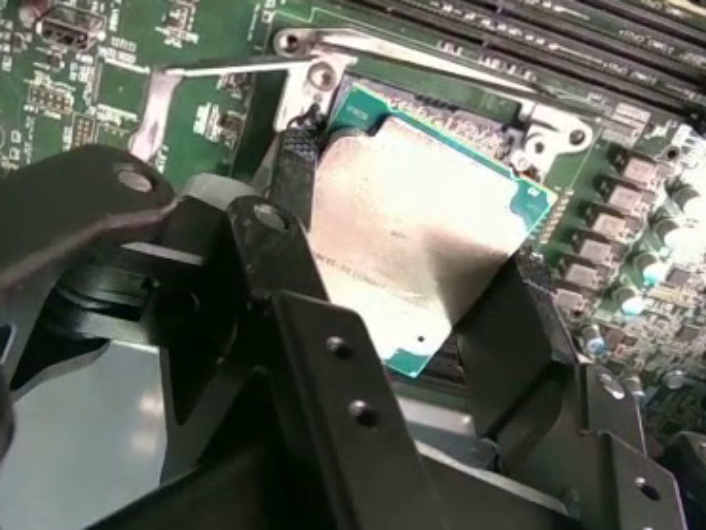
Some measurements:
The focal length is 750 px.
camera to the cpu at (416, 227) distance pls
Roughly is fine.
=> Roughly 14 centimetres
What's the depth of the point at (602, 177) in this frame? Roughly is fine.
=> Roughly 25 centimetres
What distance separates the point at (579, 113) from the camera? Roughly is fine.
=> Roughly 23 centimetres
